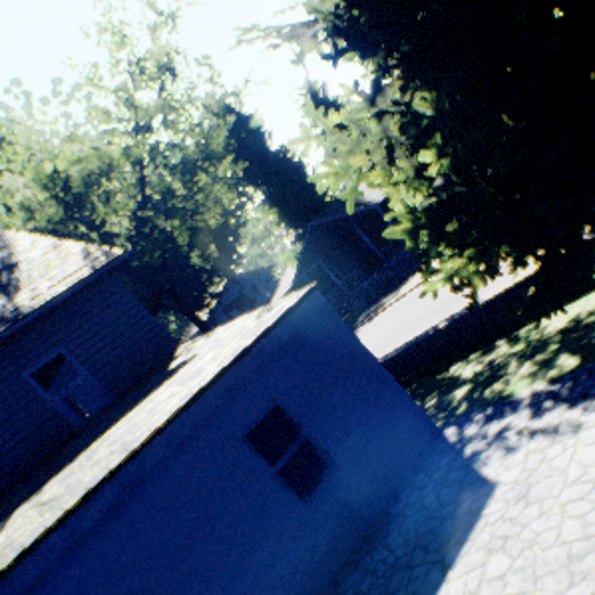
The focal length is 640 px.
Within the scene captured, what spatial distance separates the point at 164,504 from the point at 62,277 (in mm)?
7908

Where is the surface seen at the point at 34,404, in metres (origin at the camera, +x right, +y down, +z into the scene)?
(-5.28, 2.27, 13.33)

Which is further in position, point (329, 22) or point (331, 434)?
point (331, 434)

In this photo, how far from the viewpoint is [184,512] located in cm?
872

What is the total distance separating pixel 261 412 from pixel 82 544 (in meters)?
3.17

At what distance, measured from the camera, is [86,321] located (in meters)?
14.6

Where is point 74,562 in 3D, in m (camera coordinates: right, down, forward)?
(-2.73, 3.31, 7.85)

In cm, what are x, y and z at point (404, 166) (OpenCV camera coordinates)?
(161, -187, 948)

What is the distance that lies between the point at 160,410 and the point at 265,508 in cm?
221

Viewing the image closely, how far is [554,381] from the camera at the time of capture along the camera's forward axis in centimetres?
921

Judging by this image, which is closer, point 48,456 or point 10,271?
point 48,456

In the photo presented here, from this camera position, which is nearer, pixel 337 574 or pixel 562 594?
pixel 562 594

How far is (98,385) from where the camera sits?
1409cm

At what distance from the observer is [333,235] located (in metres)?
45.2

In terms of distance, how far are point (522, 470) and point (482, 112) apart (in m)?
4.45

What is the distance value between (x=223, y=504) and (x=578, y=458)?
4905mm

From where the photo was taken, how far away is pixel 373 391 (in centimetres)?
1116

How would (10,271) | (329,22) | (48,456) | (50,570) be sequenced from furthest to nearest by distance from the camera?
(10,271) > (48,456) > (329,22) > (50,570)

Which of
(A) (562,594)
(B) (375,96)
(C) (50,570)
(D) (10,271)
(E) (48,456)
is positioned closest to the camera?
(A) (562,594)

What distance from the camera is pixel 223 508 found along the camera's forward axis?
8994 millimetres

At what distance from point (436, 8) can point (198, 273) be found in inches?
1963

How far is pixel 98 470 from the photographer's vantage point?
882cm

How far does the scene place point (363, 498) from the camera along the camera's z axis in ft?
33.2
